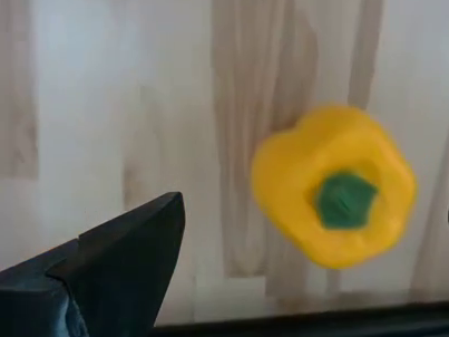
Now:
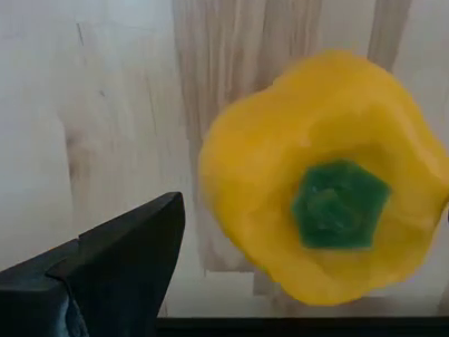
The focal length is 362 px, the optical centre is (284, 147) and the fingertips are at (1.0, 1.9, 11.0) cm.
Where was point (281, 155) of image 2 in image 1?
[307, 168]
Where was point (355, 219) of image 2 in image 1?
[357, 207]
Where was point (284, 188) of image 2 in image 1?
[309, 190]
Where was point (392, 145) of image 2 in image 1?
[377, 160]
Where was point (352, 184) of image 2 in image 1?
[353, 186]
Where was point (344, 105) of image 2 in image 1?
[345, 135]
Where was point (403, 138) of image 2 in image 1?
[386, 153]
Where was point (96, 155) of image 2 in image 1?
[147, 185]
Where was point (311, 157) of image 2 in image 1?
[326, 169]
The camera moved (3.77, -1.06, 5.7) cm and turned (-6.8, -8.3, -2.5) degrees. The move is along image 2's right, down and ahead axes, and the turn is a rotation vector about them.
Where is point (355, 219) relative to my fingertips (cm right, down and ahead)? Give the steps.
Match in image 1: (357, 207)
Lens distortion: small
Corrected for the turn = (357, 207) rotated by (6.8, 8.3, 2.5) degrees = (410, 169)
Disparity in x = 410 − 355 = 55 px
Pixels from centre = 410 − 284 = 126 px
Depth = (focal length × move right − pixels from centre × move ahead) ÷ disparity = (362 × 3.77 − 126 × 5.7) ÷ 55 = (1364.74 − 718.2) ÷ 55 = 646.54 ÷ 55 = 11.8 cm
Right of the camera = (x − centre x) × depth ÷ focal length = (355 − 284) × 11.8 ÷ 362 = 2.3 cm
Down from the camera = (y − centre y) × depth ÷ focal length = (219 − 147) × 11.8 ÷ 362 = 2.3 cm
Offset = (right, down, depth) − fingertips = (2.3, 2.3, 11.8) − (1.0, 1.9, 11.0) = (1.3, 0.4, 0.8) cm
Between the fingers? maybe
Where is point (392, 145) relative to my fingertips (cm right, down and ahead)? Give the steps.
Match in image 1: (377, 160)
Lens distortion: small
Corrected for the turn = (377, 160) rotated by (6.8, 8.3, 2.5) degrees = (436, 122)
Disparity in x = 436 − 392 = 44 px
Pixels from centre = 436 − 284 = 152 px
Depth = (focal length × move right − pixels from centre × move ahead) ÷ disparity = (362 × 3.77 − 152 × 5.7) ÷ 44 = (1364.74 − 866.4) ÷ 44 = 498.34 ÷ 44 = 11.3 cm
Right of the camera = (x − centre x) × depth ÷ focal length = (392 − 284) × 11.3 ÷ 362 = 3.4 cm
Down from the camera = (y − centre y) × depth ÷ focal length = (145 − 147) × 11.3 ÷ 362 = -0.1 cm
Offset = (right, down, depth) − fingertips = (3.4, -0.1, 11.3) − (1.0, 1.9, 11.0) = (2.4, -2.0, 0.3) cm
Between the fingers? maybe
